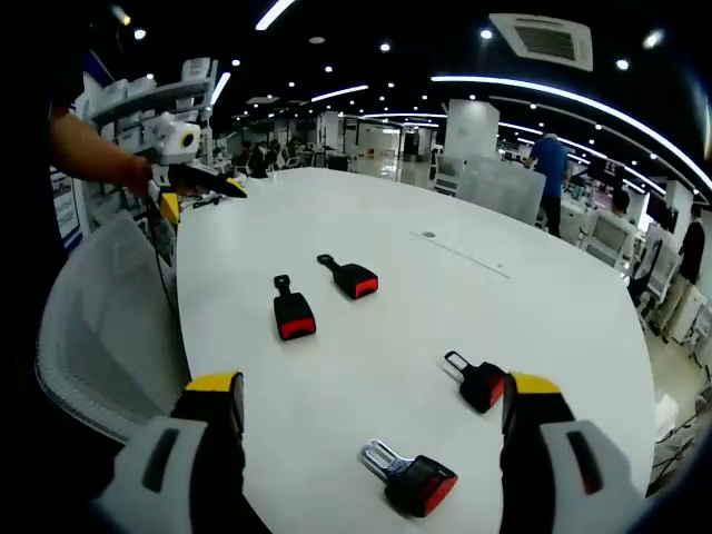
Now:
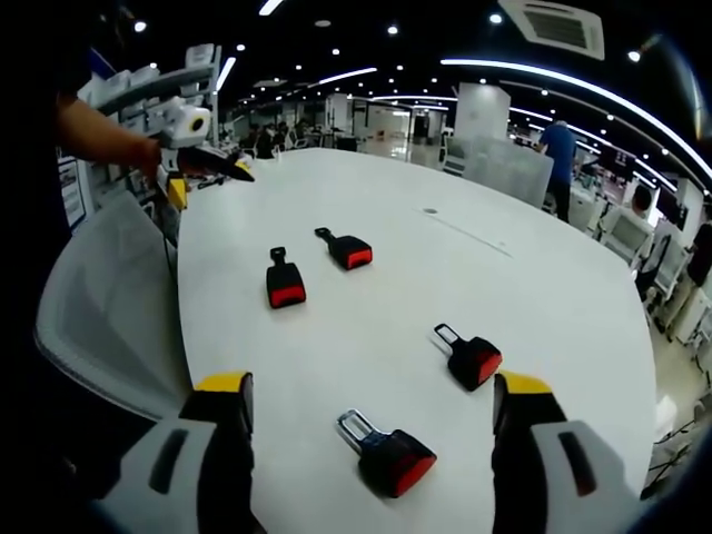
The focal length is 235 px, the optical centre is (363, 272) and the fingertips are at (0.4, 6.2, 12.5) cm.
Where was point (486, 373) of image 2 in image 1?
[497, 395]
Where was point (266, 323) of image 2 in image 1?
[277, 355]
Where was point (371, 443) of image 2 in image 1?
[395, 470]
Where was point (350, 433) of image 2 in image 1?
[375, 462]
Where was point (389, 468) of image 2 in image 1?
[415, 491]
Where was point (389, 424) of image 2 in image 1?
[407, 449]
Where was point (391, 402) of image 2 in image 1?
[407, 428]
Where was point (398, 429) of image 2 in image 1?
[421, 455]
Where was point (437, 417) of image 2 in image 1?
[453, 440]
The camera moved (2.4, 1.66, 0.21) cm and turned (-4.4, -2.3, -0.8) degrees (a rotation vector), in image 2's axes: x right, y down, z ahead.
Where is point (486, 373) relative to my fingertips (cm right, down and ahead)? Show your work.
In image 1: (497, 395)
Lens distortion: too large to triangulate
Depth: about 19.8 cm
Right of the camera: about 12.4 cm
Down from the camera: about 10.1 cm
Offset = (right, down, depth) - fingertips = (12.4, 10.1, 19.8) - (0.4, 6.2, 12.5) = (12.0, 3.9, 7.3) cm
If I closed now, would that point be between the fingertips? no
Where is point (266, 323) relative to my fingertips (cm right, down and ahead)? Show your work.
In image 1: (277, 355)
Lens distortion: small
Without the rotation = (277, 355) rotated by (4.4, 2.3, 0.8) degrees = (288, 333)
Disparity in x = 288 - 266 = 22 px
Pixels from centre = 288 - 363 = -75 px
Depth = (focal length * move right - pixels from centre * move ahead) / disparity = (235 * 2.4 - (-75) * 0.21) / 22 = (564 - (-15.75)) / 22 = 579.75 / 22 = 26.4 cm
Right of the camera: about -11.8 cm
Down from the camera: about 6.2 cm
Offset = (right, down, depth) - fingertips = (-11.8, 6.2, 26.4) - (0.4, 6.2, 12.5) = (-12.2, 0.0, 13.9) cm
If I closed now, would that point be between the fingertips? no
